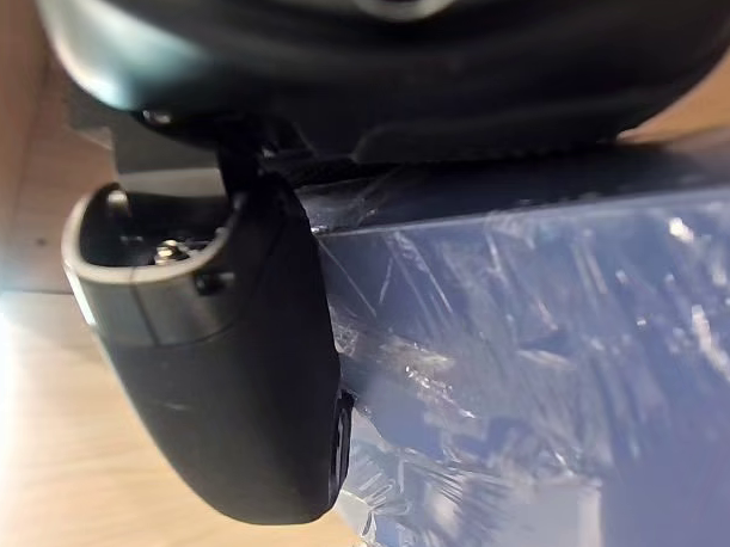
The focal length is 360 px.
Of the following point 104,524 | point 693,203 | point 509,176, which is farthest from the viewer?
point 104,524

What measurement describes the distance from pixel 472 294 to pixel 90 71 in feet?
0.215

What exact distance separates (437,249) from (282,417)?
0.041 meters

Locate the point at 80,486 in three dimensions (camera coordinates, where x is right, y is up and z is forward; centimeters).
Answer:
(-35.1, -26.3, 44.5)

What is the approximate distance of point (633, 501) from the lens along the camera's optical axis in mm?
66

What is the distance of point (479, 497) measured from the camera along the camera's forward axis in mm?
90

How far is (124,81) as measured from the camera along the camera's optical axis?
0.155ft

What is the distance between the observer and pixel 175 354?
0.175ft

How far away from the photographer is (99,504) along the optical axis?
45.1 cm

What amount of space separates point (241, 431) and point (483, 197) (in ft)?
0.189

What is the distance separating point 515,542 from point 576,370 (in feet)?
0.206

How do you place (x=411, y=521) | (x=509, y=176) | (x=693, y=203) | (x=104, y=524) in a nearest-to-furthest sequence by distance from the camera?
1. (x=693, y=203)
2. (x=509, y=176)
3. (x=411, y=521)
4. (x=104, y=524)

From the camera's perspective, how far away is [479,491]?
89 mm

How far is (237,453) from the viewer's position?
0.211ft

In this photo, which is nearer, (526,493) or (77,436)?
(526,493)

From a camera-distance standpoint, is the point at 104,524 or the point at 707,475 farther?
the point at 104,524

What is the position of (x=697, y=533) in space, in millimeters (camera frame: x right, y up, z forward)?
(62, -48, 63)

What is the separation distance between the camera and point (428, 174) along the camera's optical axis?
0.251 ft

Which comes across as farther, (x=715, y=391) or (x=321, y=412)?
(x=321, y=412)

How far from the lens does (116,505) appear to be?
461 millimetres

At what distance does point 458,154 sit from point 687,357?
0.045 metres

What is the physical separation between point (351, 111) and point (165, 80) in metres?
0.023

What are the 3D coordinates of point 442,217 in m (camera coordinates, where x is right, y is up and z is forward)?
(0.014, 0.010, 0.063)
